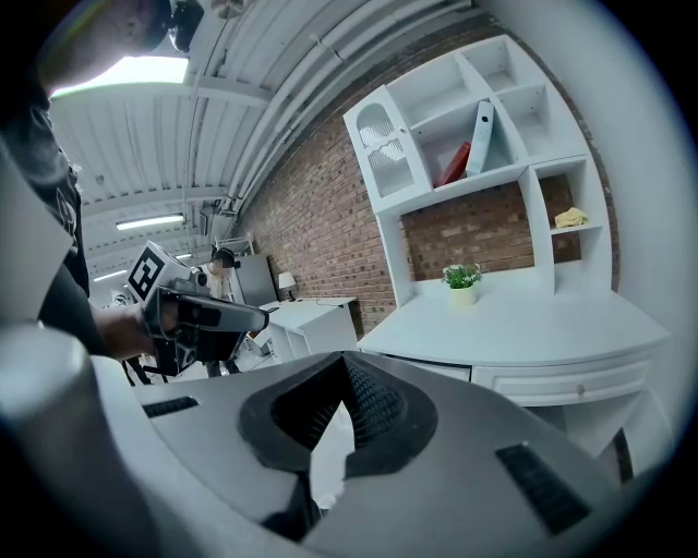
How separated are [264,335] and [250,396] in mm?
1919

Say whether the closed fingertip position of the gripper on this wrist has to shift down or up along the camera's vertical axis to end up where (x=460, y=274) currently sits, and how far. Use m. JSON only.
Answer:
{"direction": "up", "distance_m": 0.045}

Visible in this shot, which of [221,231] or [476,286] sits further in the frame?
[221,231]

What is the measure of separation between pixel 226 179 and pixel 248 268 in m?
1.696

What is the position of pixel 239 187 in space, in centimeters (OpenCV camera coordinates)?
(-165.6, -132.4, 214.2)

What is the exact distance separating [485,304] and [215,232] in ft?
16.281

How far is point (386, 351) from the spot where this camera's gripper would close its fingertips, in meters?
0.473

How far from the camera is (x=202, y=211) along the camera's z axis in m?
2.616

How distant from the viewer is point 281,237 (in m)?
2.106

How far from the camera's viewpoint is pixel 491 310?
50.7 centimetres

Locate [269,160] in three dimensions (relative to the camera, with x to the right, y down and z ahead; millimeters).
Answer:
(-951, -1415, 1733)

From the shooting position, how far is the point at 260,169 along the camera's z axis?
1.820 metres

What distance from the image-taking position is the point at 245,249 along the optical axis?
3086mm

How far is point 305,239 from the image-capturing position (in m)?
1.763

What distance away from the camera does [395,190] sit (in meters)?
0.708

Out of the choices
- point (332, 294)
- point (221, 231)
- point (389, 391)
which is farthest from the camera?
point (221, 231)

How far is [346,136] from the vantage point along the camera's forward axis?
45.01 inches

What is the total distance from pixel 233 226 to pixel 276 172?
217.9cm

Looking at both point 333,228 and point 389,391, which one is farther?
point 333,228

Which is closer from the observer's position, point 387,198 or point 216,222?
point 387,198

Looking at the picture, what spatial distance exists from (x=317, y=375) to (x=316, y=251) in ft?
5.430

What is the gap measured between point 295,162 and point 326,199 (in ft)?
2.387

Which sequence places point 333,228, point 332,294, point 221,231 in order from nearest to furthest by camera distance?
point 333,228 < point 332,294 < point 221,231

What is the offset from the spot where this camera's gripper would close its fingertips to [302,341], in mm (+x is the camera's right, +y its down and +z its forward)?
(-304, 454, 1018)

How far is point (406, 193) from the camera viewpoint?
67.2cm

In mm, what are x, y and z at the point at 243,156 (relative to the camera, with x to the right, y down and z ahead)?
(-1184, -1358, 1496)

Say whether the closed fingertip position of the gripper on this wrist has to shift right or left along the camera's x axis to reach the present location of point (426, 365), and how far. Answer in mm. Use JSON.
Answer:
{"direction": "right", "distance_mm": 308}
